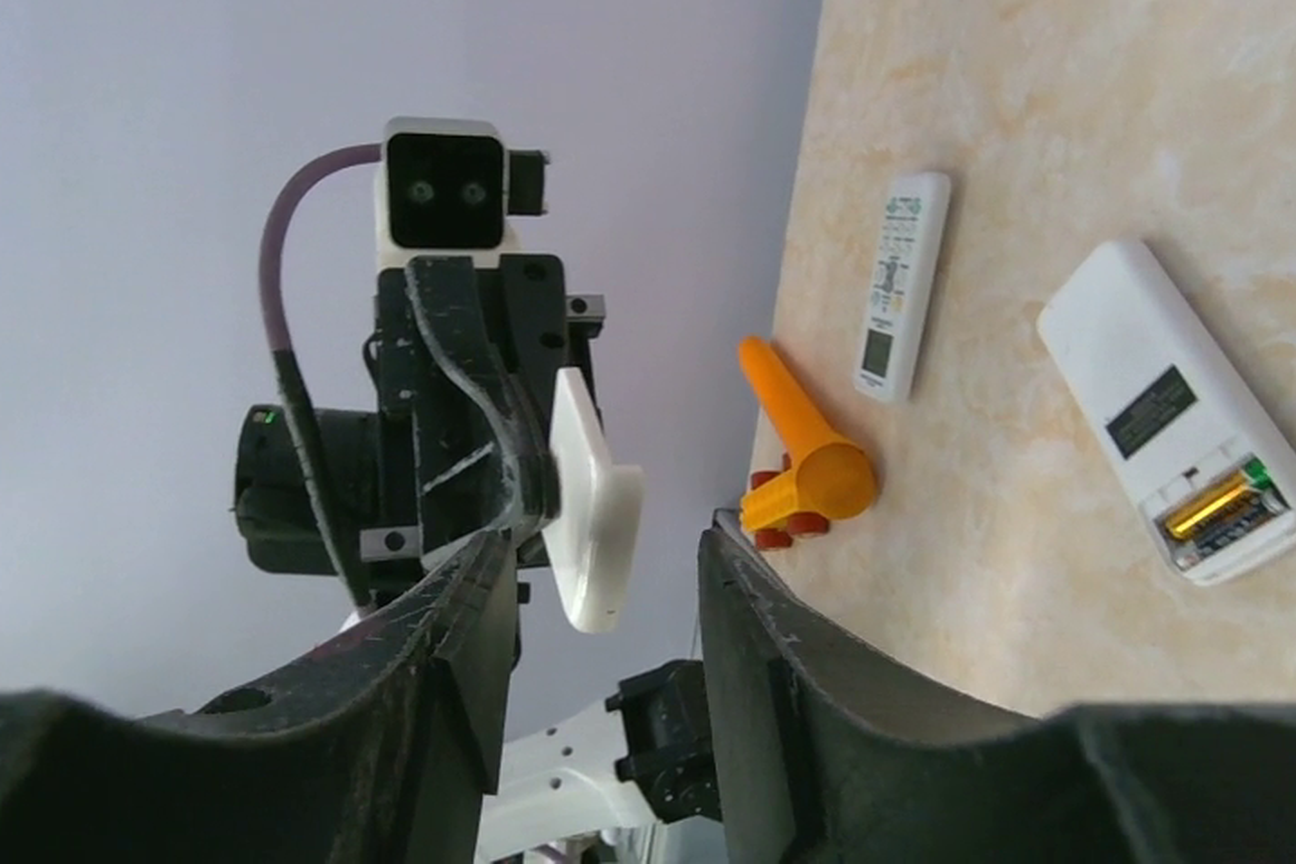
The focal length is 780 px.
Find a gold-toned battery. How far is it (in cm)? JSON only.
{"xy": [1233, 488], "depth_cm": 25.7}
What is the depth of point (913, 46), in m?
0.48
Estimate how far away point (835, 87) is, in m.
0.58
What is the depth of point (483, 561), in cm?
12.0
